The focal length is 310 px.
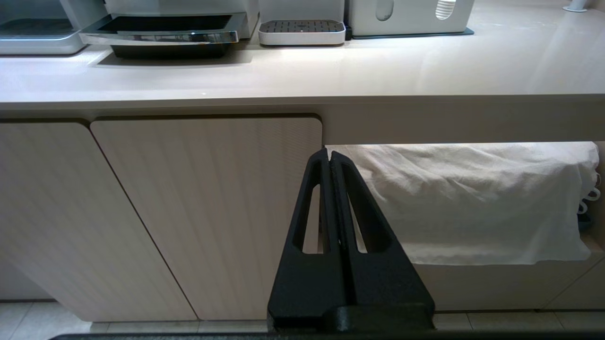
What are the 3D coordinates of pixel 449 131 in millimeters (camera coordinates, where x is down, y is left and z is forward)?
(-77, -264, 552)

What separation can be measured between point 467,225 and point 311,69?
616 millimetres

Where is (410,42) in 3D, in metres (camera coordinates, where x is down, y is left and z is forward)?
(-0.294, -0.241, 0.687)

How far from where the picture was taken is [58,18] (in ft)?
2.389

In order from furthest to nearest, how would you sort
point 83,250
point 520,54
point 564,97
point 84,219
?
point 83,250
point 84,219
point 520,54
point 564,97

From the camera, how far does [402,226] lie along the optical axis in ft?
2.841

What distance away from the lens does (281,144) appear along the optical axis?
1.833 ft

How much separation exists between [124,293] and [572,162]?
1.331 m

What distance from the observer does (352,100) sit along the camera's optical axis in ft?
1.672

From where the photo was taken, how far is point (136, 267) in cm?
85.3

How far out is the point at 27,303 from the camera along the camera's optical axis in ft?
4.030

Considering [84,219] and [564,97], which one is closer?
[564,97]

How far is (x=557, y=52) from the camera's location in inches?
25.27

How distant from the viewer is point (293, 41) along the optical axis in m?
0.662

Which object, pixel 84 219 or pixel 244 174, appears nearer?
pixel 244 174

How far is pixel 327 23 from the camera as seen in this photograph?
0.702m

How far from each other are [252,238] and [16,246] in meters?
0.613

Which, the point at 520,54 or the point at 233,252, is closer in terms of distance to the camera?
the point at 520,54

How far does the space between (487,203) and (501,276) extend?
0.899ft

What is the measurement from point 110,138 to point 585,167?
111.4cm

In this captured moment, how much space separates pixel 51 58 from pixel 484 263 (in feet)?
3.797

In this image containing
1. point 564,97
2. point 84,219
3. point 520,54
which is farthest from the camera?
point 84,219

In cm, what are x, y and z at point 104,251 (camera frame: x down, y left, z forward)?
(20.2, 51.2, 79.8)
